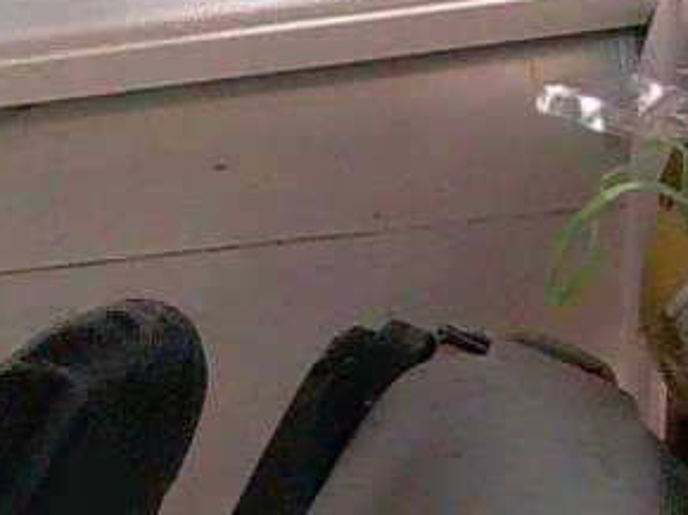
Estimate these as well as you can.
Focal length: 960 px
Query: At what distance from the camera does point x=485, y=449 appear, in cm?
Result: 13.7 cm
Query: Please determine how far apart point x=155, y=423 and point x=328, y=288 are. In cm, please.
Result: 38.6 cm
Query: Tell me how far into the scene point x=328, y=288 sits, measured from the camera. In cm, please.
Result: 47.6 cm
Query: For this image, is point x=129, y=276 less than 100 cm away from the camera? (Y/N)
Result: Y
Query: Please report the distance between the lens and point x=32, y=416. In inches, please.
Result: 2.9 in
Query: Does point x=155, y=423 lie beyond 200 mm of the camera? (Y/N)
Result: N
